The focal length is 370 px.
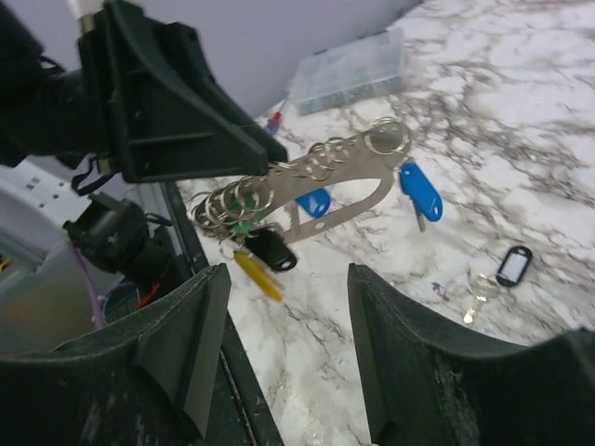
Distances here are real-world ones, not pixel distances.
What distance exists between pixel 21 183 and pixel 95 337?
46.8 centimetres

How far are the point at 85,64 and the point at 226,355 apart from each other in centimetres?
33.1

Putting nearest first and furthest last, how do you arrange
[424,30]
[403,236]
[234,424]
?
[234,424] < [403,236] < [424,30]

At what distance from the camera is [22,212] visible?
2.266 ft

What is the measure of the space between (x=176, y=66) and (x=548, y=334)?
357mm

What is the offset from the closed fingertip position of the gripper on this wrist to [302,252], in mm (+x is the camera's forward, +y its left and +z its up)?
(321, -9, -15)

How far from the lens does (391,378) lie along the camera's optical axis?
0.240 ft

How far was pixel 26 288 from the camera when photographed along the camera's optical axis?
702 millimetres

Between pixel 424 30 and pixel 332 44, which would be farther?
pixel 332 44

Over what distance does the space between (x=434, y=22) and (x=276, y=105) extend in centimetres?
34.0

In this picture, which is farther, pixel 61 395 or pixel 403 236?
pixel 403 236

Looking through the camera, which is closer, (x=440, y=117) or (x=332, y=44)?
(x=440, y=117)

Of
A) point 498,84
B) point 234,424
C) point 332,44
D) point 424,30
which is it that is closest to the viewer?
point 234,424

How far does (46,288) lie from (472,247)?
0.724 metres

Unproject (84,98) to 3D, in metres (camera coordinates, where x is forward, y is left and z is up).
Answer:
(0.222, 0.133, 0.079)

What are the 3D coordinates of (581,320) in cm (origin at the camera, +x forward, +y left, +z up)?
(29.9, -23.4, -7.9)

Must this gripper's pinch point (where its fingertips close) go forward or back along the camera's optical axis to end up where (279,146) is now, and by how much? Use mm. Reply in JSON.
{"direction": "forward", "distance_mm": 75}

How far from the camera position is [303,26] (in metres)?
0.737

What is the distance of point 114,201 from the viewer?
46.7cm

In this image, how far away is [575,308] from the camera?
1.007 ft

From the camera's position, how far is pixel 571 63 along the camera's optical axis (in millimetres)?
481

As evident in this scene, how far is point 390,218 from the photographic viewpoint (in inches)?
17.54

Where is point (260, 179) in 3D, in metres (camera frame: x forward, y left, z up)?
(0.210, 0.023, 0.026)

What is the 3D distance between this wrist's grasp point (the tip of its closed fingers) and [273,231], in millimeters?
71

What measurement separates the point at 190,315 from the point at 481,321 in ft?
1.022

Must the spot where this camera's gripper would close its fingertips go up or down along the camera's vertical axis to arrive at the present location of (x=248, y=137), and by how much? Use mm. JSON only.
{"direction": "up", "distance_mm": 69}

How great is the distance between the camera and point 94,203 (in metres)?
0.451
